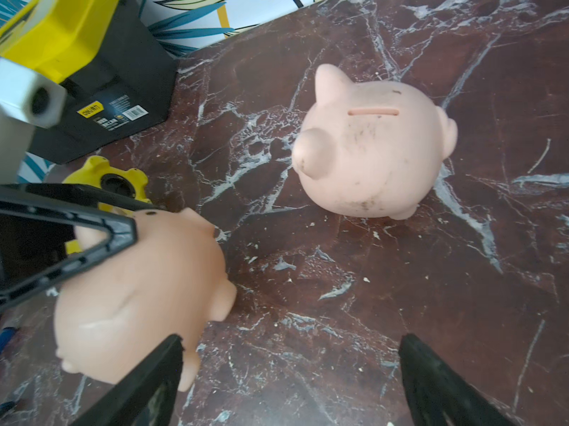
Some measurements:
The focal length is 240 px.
closest between the spot at 7,399 and the spot at 467,165: the spot at 467,165
the spot at 208,279 camera depth: 16.8 cm
the spot at 528,126 z distance from camera: 20.7 cm
camera depth of the spot at 387,153: 15.2 cm
nearer of the spot at 386,221 and the spot at 48,73: the spot at 386,221
the spot at 387,153 to the spot at 208,279 straight line: 14.3 cm
